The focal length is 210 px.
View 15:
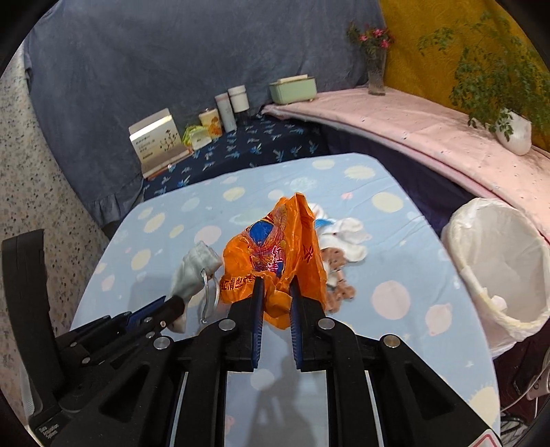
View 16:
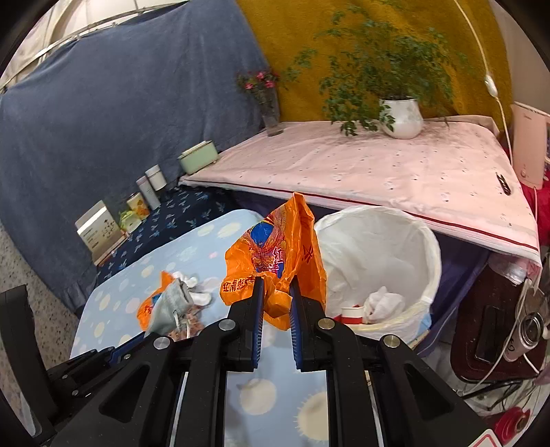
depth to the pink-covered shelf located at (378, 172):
0.44 metres.
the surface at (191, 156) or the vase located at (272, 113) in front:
The surface at (191, 156).
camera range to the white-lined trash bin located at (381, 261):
0.42 metres.
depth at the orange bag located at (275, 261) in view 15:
0.13 metres.
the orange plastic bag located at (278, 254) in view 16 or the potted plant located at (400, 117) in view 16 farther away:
The potted plant.
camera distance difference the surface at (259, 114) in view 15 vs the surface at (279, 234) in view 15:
0.80 metres.
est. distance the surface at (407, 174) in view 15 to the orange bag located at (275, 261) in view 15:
0.64 metres.
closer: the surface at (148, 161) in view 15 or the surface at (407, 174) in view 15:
The surface at (407, 174) in view 15.
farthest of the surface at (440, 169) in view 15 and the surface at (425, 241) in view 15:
The surface at (440, 169) in view 15.
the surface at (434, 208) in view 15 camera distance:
0.54 metres.
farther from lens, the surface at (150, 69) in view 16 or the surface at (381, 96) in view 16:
The surface at (150, 69) in view 16.
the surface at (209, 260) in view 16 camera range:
0.44 metres.
